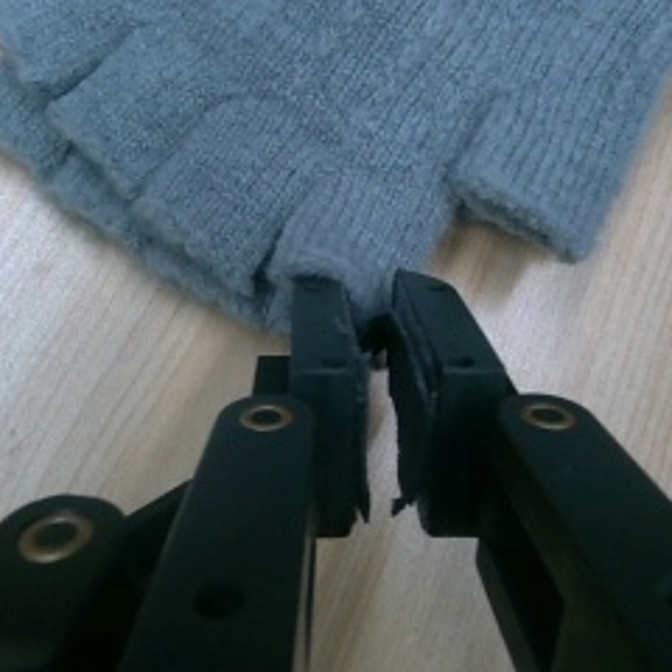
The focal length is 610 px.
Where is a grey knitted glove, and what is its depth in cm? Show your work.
Location: (275, 141)
Edge pixels: (29, 163), (625, 163)
Apparent size = 625 - 29 = 596 px
True size ~ 10.4 cm
Depth = focal length * true size / apparent size = 610 * 10.4 / 596 = 10.6 cm
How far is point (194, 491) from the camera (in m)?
0.063
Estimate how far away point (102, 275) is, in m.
0.115
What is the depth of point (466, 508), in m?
0.084
